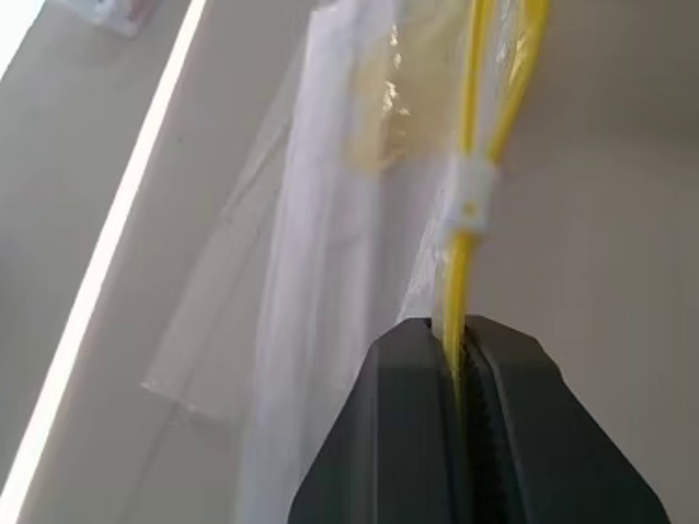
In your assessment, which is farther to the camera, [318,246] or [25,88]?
[25,88]

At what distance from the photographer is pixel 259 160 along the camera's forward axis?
27.8 centimetres

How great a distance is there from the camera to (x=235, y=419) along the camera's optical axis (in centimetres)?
22.4

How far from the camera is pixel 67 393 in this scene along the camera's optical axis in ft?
0.997

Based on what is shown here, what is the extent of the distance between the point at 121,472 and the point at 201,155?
0.132m

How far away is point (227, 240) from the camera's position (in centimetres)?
27.0

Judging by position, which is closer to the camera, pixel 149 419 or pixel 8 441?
pixel 149 419

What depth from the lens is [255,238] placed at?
10.18 inches

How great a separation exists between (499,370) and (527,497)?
0.016m

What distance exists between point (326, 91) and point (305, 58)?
3.1cm

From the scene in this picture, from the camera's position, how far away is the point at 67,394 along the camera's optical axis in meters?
0.303

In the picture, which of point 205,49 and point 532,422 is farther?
point 205,49

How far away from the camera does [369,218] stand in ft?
0.714

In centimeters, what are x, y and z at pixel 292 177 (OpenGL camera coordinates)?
(-2.0, 2.9, -25.9)

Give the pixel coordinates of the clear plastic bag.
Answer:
(341, 259)

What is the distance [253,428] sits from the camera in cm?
21.7

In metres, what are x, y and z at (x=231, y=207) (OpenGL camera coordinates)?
(-0.044, 0.020, -0.278)

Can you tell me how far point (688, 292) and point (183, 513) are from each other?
15.8 centimetres
